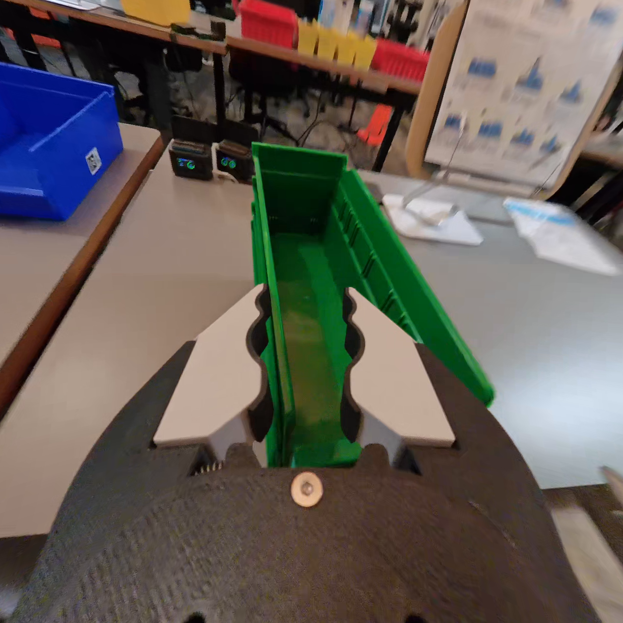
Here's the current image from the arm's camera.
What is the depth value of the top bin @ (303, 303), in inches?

Along the camera's viewing axis, the top bin @ (303, 303) is 11.2 inches out.

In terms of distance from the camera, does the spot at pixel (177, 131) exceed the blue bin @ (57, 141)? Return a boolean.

true

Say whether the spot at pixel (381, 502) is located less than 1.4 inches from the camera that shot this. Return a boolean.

false

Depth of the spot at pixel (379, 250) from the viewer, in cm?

From the viewpoint of this photo, the spot at pixel (379, 250) is 23.3 centimeters away.

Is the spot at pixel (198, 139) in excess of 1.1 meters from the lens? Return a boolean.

false

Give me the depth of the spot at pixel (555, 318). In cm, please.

The spot at pixel (555, 318) appears at a camera distance of 50.8 centimeters.

